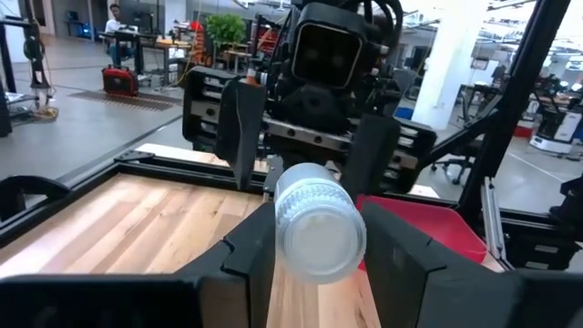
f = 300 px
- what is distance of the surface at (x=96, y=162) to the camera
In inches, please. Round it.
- Maybe 99 inches.
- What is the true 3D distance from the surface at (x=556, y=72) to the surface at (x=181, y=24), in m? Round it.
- About 5.84 metres.
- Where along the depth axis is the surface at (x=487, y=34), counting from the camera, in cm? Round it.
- That's 446 centimetres.
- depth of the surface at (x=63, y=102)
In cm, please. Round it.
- Roughly 400 centimetres.
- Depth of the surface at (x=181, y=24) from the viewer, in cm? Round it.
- About 454 centimetres.
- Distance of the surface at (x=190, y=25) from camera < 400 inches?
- yes
